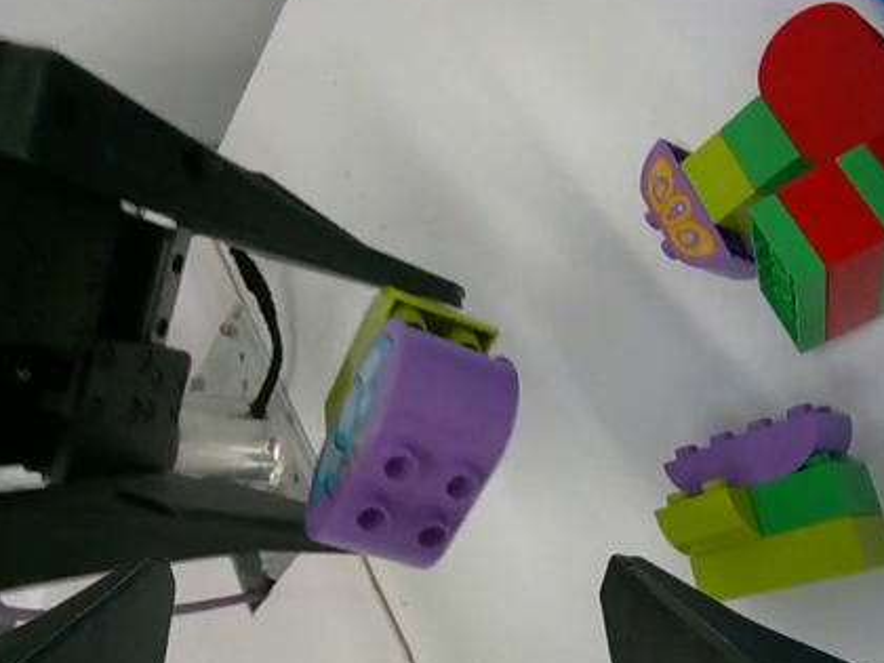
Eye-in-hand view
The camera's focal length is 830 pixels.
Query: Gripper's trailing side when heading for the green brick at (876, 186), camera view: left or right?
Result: left
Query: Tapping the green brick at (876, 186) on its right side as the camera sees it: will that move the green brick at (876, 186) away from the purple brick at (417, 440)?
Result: no
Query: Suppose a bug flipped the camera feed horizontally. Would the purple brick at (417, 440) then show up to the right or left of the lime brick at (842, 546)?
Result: right
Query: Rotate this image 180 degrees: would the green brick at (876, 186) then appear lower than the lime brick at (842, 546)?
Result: yes
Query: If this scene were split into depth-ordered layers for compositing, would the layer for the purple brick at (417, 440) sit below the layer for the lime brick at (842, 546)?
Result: no
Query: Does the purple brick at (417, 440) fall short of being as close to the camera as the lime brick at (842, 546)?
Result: no
